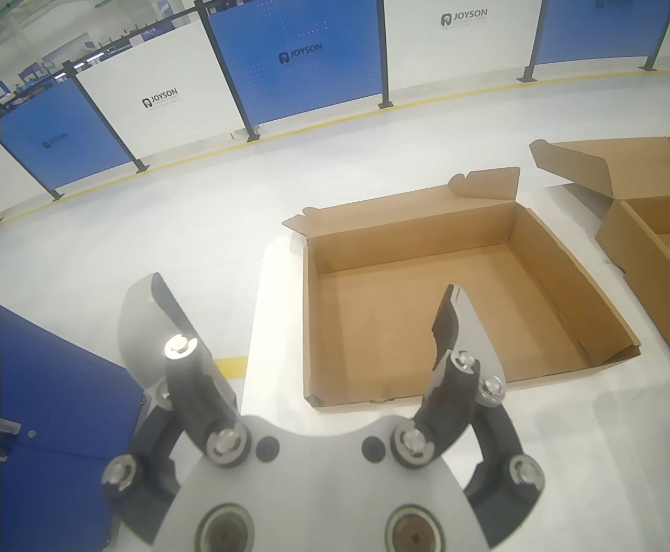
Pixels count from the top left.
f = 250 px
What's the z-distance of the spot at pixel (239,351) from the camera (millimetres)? The depth is 1210 millimetres.
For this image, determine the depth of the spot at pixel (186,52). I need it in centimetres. About 216.4 centimetres.
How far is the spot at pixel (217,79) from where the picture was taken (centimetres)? The spot at pixel (217,79) sits about 237.5 centimetres away.
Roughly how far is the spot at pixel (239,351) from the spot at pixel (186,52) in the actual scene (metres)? I get 2.755 metres.
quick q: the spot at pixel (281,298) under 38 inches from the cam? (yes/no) yes
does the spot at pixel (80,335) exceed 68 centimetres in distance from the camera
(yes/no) yes
